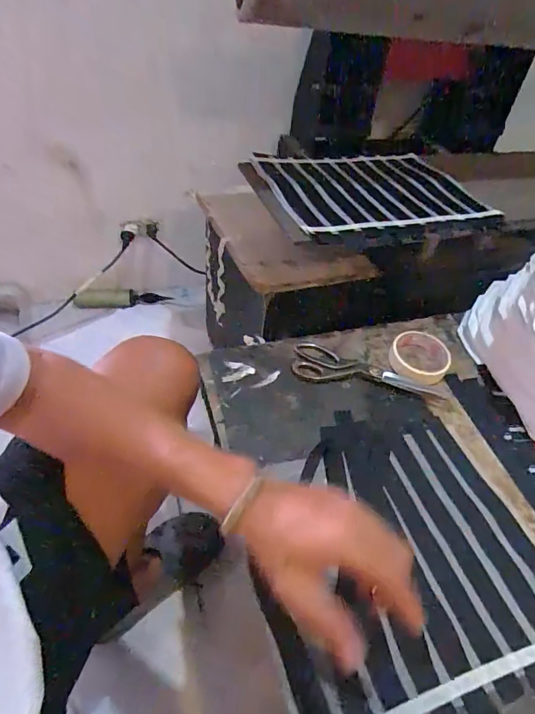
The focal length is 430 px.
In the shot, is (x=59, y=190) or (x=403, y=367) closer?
(x=403, y=367)

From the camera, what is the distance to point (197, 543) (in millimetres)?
785

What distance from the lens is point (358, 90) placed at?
31.29 inches

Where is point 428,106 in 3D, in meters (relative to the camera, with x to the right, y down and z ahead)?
(0.345, -0.536, 0.928)

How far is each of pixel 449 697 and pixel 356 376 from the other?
1.219 ft

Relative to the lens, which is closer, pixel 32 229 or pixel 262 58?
pixel 262 58

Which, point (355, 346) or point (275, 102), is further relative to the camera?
point (275, 102)

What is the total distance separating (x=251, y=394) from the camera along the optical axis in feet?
1.962

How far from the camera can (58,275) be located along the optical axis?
4.100 ft

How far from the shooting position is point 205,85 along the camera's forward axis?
0.984 m

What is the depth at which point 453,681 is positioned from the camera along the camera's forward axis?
0.382 m

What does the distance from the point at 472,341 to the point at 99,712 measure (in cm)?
79.2

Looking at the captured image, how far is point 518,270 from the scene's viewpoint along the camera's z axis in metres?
0.700

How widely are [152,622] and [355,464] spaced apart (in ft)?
1.519

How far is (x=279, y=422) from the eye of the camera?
0.571 metres

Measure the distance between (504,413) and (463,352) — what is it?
11.5 centimetres

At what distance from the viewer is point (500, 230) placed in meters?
0.666

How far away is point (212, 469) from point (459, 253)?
0.557 meters

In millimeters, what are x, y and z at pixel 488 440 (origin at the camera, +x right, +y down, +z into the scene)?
(306, 115, 598)

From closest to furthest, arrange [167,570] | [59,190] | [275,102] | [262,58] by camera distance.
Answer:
[167,570], [262,58], [275,102], [59,190]

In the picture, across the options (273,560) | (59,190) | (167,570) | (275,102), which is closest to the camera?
(273,560)

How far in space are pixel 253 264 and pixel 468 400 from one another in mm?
410

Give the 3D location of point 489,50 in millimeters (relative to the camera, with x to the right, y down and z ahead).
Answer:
(399, -551, 777)
